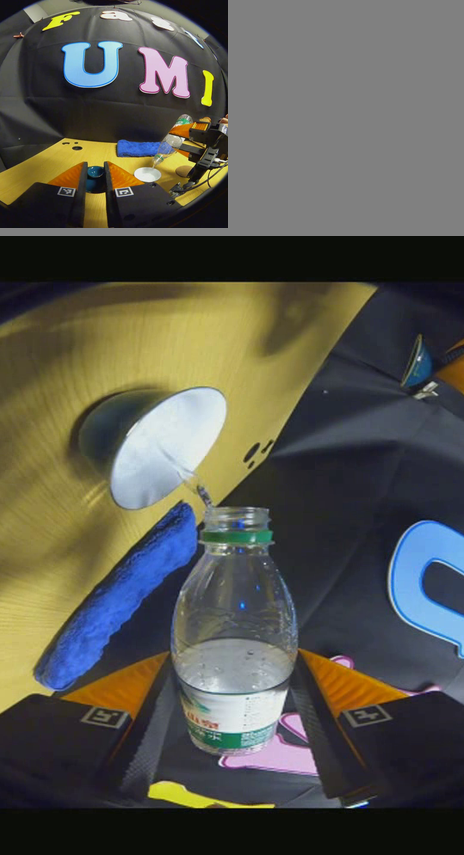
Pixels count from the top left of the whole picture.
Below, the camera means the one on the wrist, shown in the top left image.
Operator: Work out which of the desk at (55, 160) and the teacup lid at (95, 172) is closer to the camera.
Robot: The teacup lid sits closer.
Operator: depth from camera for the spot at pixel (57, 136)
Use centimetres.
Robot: Maybe 56.2 cm.
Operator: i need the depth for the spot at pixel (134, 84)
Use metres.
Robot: I'd say 0.475 m.
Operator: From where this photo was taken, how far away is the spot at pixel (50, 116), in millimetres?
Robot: Close to 497 mm.
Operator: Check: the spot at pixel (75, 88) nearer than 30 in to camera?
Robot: yes
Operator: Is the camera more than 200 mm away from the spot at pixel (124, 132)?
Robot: yes
